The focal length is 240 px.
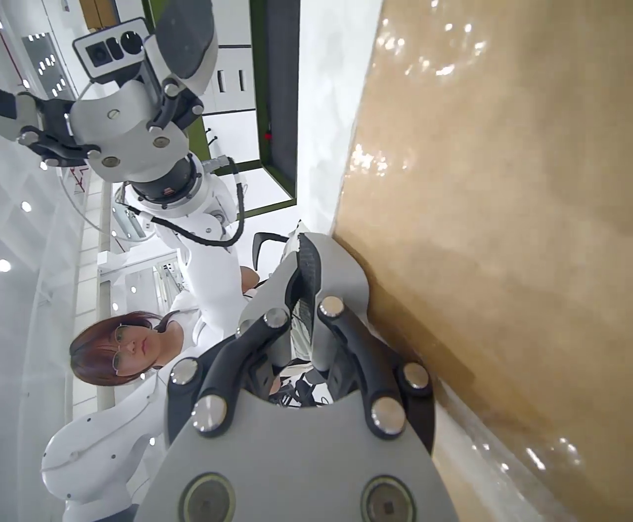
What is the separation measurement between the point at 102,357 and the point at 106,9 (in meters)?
1.359

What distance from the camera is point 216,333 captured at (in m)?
0.428

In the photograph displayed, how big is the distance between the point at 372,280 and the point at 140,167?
7.36 inches

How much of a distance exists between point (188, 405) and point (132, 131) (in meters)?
0.171

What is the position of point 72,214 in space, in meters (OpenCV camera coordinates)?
(-5.451, -0.846, 5.265)

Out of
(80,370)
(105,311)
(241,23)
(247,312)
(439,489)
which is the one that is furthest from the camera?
(105,311)

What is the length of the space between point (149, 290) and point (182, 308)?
17.974 feet

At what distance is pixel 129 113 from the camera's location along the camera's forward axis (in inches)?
5.85

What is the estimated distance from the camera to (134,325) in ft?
2.168

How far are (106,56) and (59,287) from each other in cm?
612.8

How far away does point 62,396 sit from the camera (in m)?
3.174

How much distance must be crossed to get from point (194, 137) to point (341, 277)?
1.838 feet

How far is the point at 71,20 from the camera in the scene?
341.3cm

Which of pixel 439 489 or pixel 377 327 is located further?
pixel 377 327

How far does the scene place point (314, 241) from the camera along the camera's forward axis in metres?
0.112

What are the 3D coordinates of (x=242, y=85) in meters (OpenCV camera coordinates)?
(-0.365, -0.958, 1.334)

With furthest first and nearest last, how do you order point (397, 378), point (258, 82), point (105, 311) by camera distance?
point (105, 311)
point (258, 82)
point (397, 378)

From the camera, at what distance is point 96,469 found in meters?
0.293

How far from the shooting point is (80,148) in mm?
142

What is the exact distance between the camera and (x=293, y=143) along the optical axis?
768 mm

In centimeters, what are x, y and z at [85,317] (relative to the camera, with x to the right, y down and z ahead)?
(-410.6, 125.3, 422.0)

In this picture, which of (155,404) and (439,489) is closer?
(439,489)

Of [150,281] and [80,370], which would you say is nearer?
[80,370]
